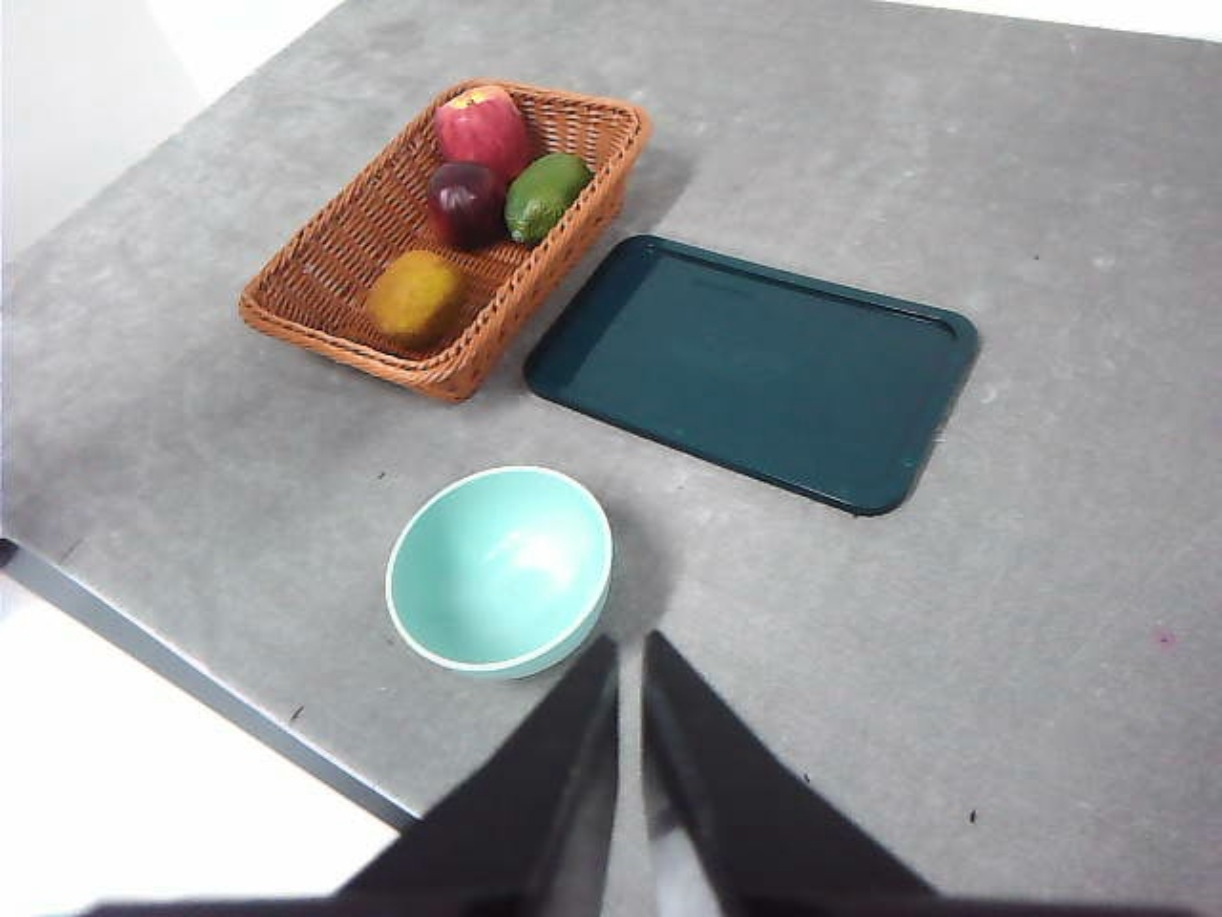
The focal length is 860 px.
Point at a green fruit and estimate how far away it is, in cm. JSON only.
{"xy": [545, 193], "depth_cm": 61.2}
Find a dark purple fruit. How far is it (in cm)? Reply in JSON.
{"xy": [464, 199], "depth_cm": 62.0}
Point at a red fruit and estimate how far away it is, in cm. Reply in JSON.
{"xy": [487, 127], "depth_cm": 64.5}
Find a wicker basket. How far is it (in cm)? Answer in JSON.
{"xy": [325, 306], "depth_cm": 63.8}
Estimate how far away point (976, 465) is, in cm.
49.4
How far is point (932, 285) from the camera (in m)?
0.58
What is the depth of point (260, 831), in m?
0.44
